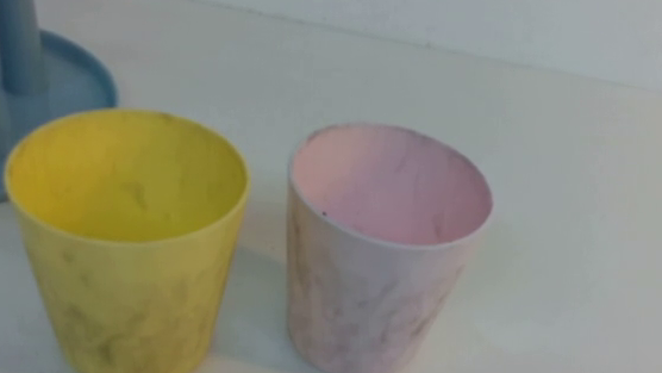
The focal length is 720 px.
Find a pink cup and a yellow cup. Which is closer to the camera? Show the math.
Pink cup: at (389, 209), depth ≈ 31.6 cm
Yellow cup: at (127, 197), depth ≈ 28.1 cm
Depths: 28.1 < 31.6
Answer: yellow cup
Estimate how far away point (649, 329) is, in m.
0.364
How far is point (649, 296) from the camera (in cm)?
38.5
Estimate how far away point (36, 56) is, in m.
0.416
